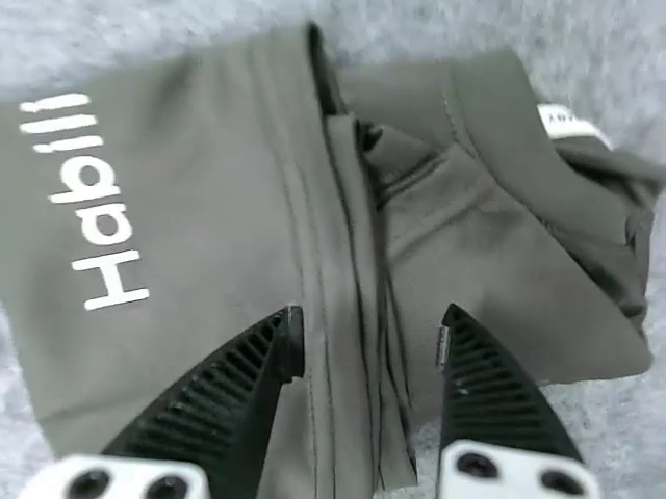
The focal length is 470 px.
Operator: Which of the spot at (606, 97) and the spot at (625, 443) is at the front, depth-wise? Answer in a sentence.
Robot: Of the two, the spot at (606, 97) and the spot at (625, 443), the one nearest the camera is the spot at (606, 97).
Operator: Estimate the distance from the camera to the spot at (517, 396). Answer in a sentence.
Robot: The range from the camera to the spot at (517, 396) is 9 cm.
Operator: For this image, is the spot at (596, 99) less than 37 cm away from the camera? (yes/no)
Robot: Yes.
Operator: Depth to the spot at (548, 386), please. Answer in a sentence.
Robot: From the lens, the spot at (548, 386) is about 19 cm away.
Operator: the depth at the spot at (169, 470)? Answer in a sentence.
Robot: In camera coordinates, the spot at (169, 470) has a depth of 7 cm.
